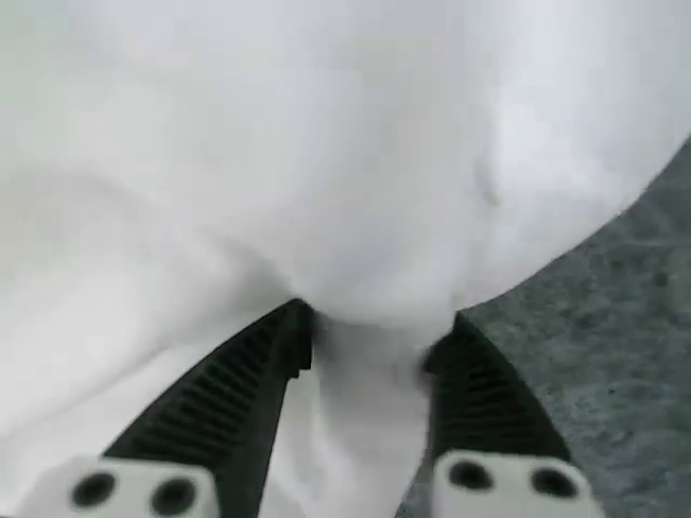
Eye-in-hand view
Of the two, the point at <486, 450> and the point at <661, 343>, the farther is the point at <661, 343>.
Seen from the camera, the point at <636, 431> lies at a depth of 141 mm.
A string stretched from the point at <636, 431> to the point at <486, 450> would measure 86 mm.
The distance from the camera to the point at <55, 496> is 73 mm.
From the look of it, the point at <246, 391> is 99 mm from the camera.
